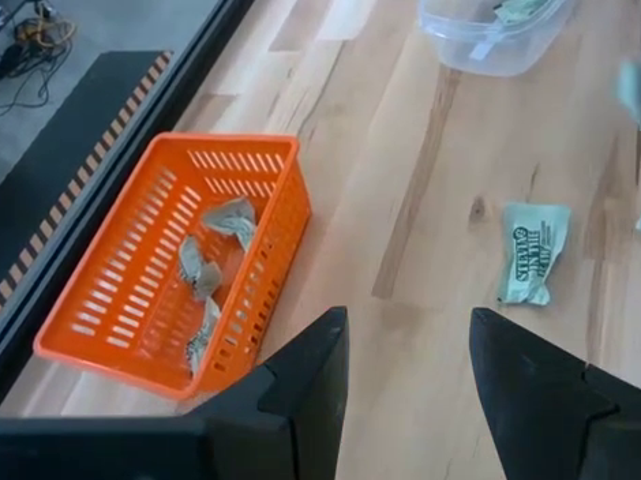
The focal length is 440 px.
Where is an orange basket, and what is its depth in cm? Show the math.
Location: (126, 318)
Edge pixels: (132, 383), (226, 135)
Span in pixels = √((226 - 132)² + (383 - 135)²) = 265 px
Real span ≈ 15.0 cm
Depth = focal length × real span / span in pixels = 440 × 15.0 / 265 = 24.9 cm
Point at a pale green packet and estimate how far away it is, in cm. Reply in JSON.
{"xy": [535, 222], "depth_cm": 24.6}
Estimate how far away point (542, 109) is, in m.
0.287
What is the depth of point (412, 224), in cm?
27.3
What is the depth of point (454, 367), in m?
0.227
